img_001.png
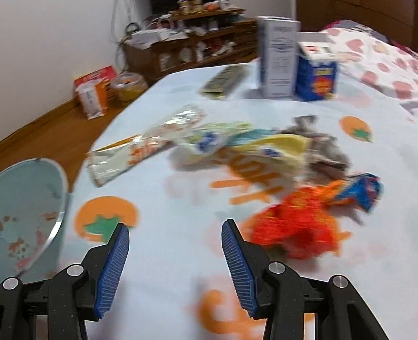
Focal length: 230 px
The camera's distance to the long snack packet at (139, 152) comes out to 24 centimetres.
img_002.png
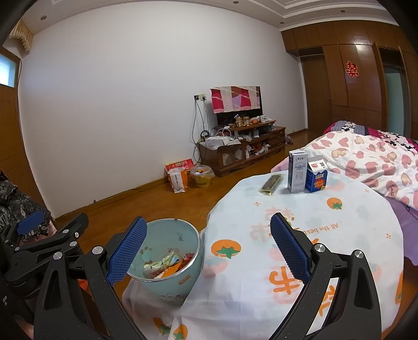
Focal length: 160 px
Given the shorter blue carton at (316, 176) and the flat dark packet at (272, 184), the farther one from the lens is the flat dark packet.
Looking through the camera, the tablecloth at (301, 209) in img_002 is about 39 centimetres away.
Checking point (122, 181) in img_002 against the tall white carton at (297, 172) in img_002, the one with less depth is the tall white carton at (297, 172) in img_002.
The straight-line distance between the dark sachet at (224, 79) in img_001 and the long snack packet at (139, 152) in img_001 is 21 centimetres.
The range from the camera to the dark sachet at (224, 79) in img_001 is 37 centimetres.
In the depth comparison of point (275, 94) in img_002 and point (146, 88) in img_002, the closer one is point (146, 88) in img_002.
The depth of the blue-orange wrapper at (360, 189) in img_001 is 18 centimetres.
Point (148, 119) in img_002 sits 187 centimetres from the camera.
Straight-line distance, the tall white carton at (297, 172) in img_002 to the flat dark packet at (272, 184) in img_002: 10 centimetres.
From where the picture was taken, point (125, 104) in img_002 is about 167 centimetres away.
